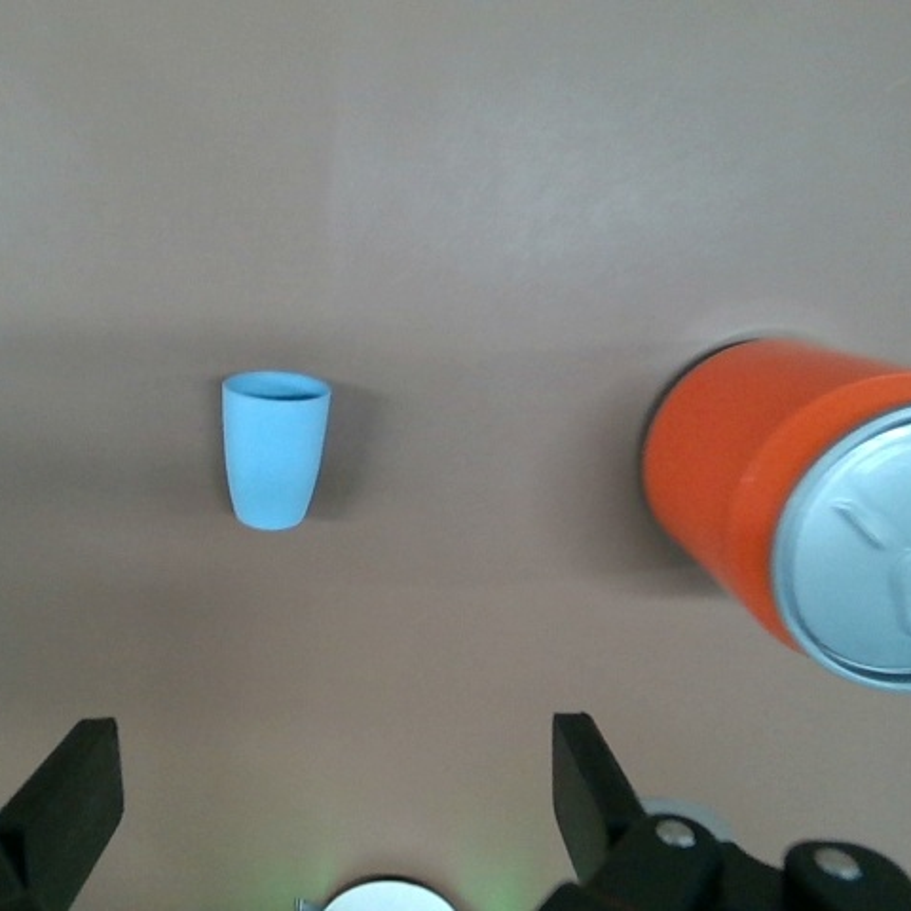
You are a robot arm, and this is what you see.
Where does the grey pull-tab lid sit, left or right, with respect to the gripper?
The answer is right.

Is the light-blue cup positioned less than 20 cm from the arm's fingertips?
No

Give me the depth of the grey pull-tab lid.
38.3 cm.

